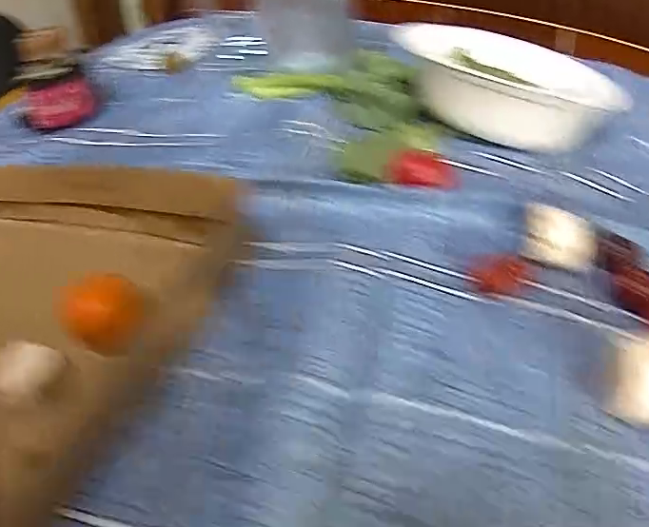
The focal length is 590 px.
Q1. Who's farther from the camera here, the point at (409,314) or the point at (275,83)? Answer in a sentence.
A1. Of the point at (409,314) and the point at (275,83), the more distant from the viewpoint is the point at (275,83).

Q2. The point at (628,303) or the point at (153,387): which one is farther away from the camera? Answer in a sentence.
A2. Of the point at (628,303) and the point at (153,387), the one farther from the camera is the point at (628,303).

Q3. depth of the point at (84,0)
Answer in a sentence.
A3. From the lens, the point at (84,0) is about 1.347m away.

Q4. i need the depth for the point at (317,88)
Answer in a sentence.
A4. In this image, the depth of the point at (317,88) is roughly 0.440m.

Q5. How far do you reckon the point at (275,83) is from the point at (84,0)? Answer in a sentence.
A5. distance from the point at (275,83) to the point at (84,0) is roughly 1.212m

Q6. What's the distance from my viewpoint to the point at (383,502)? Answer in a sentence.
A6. The point at (383,502) has a depth from the camera of 0.174m.

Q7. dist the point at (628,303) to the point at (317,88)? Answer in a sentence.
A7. Taking depth into account, the point at (628,303) and the point at (317,88) are 0.282m apart.

